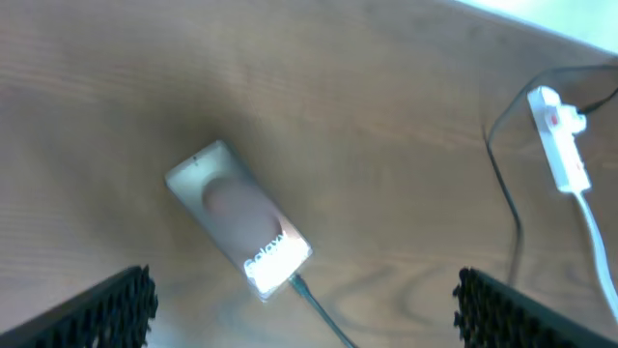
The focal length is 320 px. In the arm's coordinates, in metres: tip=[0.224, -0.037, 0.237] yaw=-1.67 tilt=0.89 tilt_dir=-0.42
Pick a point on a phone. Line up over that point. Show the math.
Phone: at (265, 246)
Where the gripper would land: (218, 292)
Error right in the picture ≈ 0.044 m
Error up in the picture ≈ 0.048 m
Picture right, in the arm's axes = (cos(yaw), sin(yaw)) = (cos(-1.67), sin(-1.67)) = (-0.099, -0.995)
Picture up, in the arm's axes = (-sin(yaw), cos(yaw)) = (0.995, -0.099)
Move = error right × picture right + error up × picture up = 0.044 × (-0.099, -0.995) + 0.048 × (0.995, -0.099) = (0.043, -0.049) m
Goal = tip + move = (0.224, -0.037) + (0.043, -0.049) = (0.267, -0.086) m
Distance to move = √(0.043² + (-0.049)²) = 0.065 m
Lined up before moving (within 0.02 m)? 0.065 ≥ 0.02, so no
